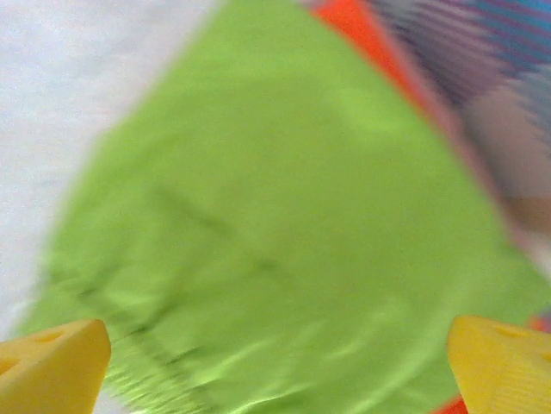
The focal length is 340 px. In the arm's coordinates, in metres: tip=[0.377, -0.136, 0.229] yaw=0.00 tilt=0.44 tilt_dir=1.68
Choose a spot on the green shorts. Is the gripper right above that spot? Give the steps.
Green shorts: at (285, 233)
Spot straight below the gripper: (286, 257)
Gap right in the picture: about 0.000 m
Gap up in the picture: about 0.016 m
Picture right, in the arm's axes = (cos(yaw), sin(yaw)) = (cos(0.00), sin(0.00)) = (1.000, 0.000)
Picture up, in the arm's axes = (-sin(yaw), cos(yaw)) = (0.000, 1.000)
Move = gap right * picture right + gap up * picture up = 0.000 * (1.000, 0.000) + 0.016 * (0.000, 1.000) = (0.000, 0.016) m
Target = tip + move = (0.377, -0.136) + (0.000, 0.016) = (0.377, -0.120) m
Length of the move = sqrt(0.000^2 + 0.016^2) = 0.016 m
Lined up (within 0.02 m)? 0.016 < 0.02, so yes
